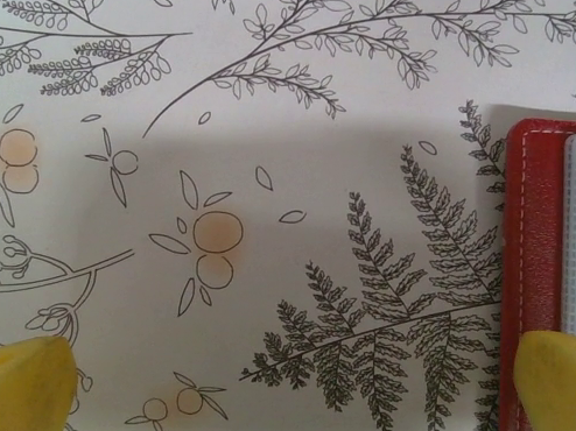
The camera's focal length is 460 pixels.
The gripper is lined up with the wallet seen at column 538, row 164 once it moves 6 cm to the right and 3 cm up.
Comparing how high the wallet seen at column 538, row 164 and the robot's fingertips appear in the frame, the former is higher.
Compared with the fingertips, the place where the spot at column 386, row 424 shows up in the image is lower.
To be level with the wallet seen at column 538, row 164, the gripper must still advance 3 cm.
